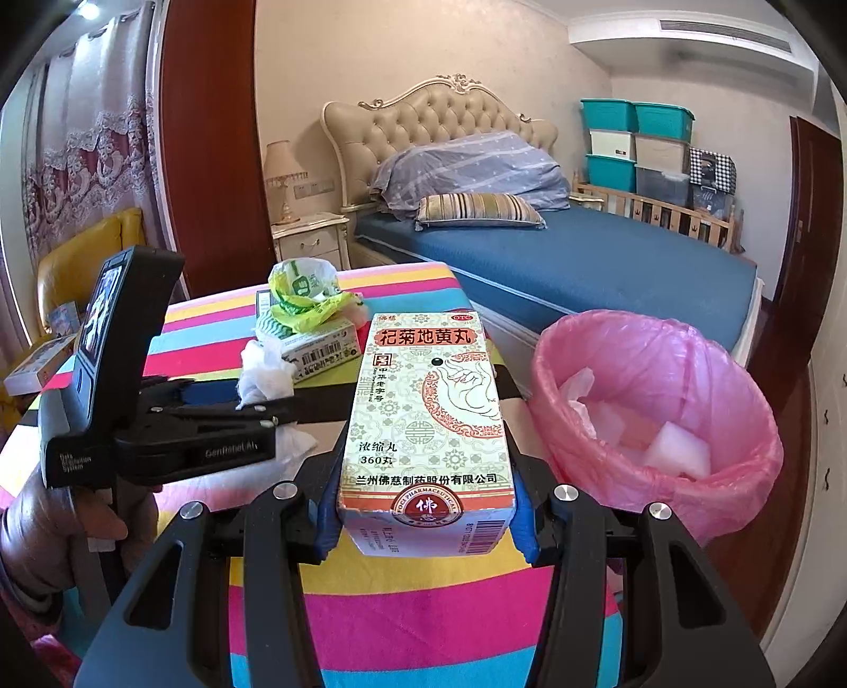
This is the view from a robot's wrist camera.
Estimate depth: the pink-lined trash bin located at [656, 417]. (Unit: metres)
0.306
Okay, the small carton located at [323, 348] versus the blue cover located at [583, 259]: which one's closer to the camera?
small carton
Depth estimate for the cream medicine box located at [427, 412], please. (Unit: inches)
4.2
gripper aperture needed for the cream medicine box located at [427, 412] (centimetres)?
5.0
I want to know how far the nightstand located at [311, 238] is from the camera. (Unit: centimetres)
157.4
